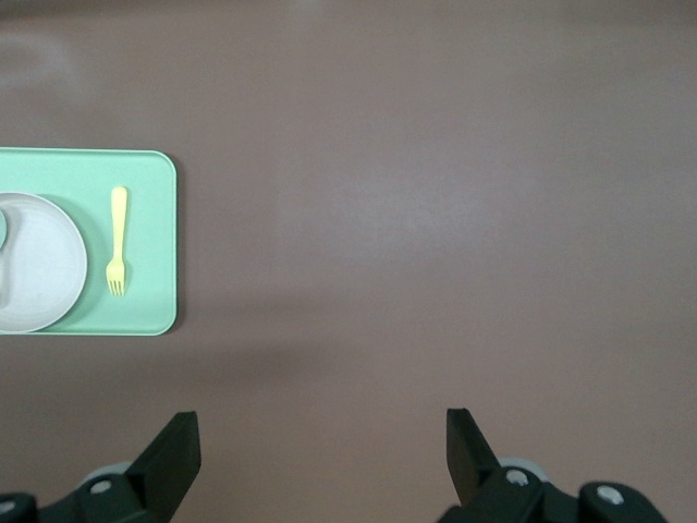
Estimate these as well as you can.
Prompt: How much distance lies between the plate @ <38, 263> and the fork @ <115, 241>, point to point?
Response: 4.5 inches

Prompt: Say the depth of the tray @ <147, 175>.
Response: 23.7 inches

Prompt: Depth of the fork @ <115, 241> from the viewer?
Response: 23.7 inches

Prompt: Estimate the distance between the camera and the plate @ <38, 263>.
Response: 23.6 inches

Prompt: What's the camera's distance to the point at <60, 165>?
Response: 23.5 inches

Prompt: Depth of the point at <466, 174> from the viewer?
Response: 24.4 inches

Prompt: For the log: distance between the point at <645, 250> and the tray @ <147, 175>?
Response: 29.4 inches

